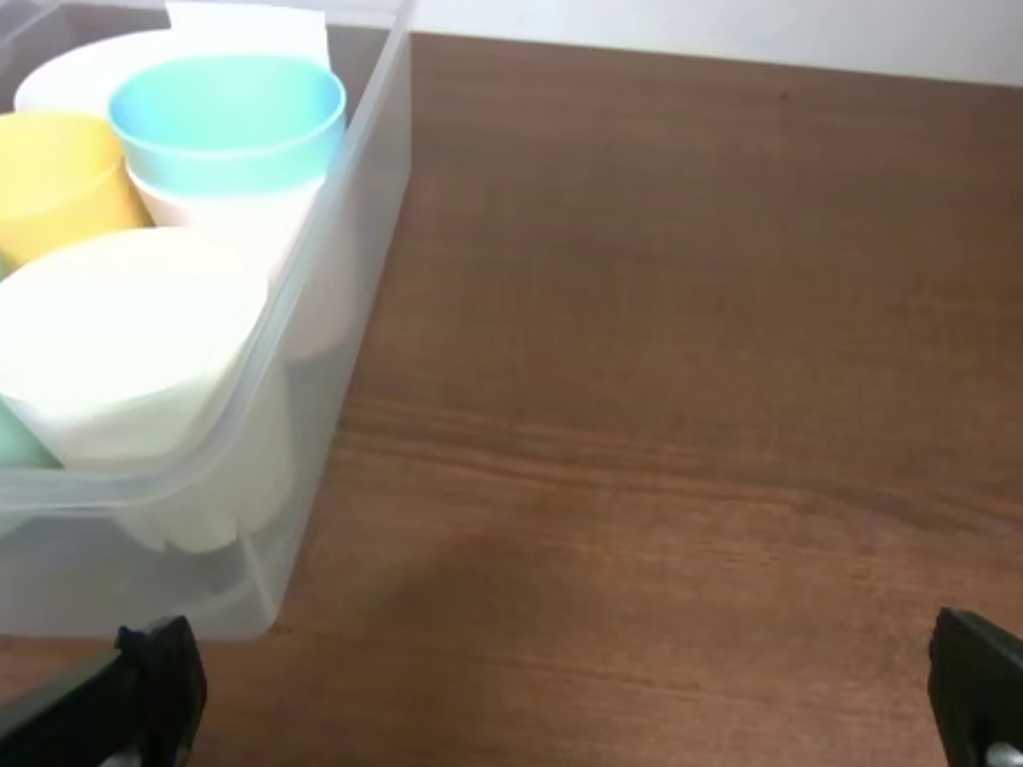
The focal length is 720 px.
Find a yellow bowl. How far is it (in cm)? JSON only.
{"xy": [14, 178], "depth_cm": 27.1}
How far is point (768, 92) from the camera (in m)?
0.53
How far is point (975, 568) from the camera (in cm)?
26.0
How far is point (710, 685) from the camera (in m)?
0.23
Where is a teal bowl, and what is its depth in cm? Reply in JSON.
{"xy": [227, 118], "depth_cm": 26.6}
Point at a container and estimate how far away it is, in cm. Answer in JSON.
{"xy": [50, 570], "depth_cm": 19.5}
